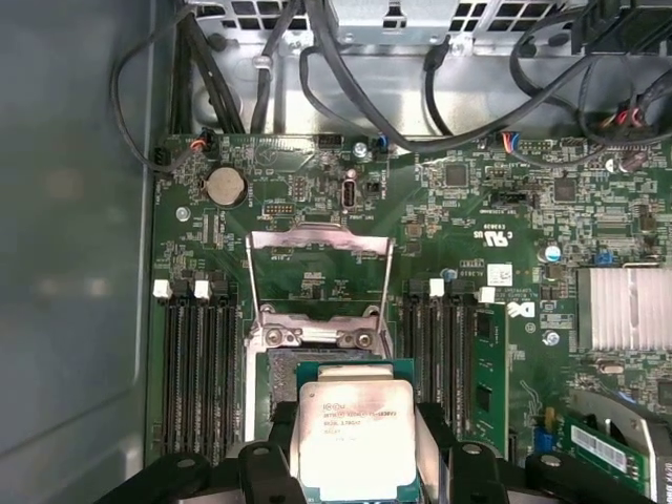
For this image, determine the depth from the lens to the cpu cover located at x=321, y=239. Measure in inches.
It's roughly 8.7 in from the lens.

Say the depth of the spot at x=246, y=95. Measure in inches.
It's roughly 9.7 in from the lens.

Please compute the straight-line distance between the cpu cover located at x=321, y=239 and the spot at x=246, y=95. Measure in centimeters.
10.1 cm

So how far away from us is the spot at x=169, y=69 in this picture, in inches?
About 9.4 in from the camera.

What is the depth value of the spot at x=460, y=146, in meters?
It's about 0.224 m away.

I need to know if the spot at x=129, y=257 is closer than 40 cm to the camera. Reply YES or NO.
YES

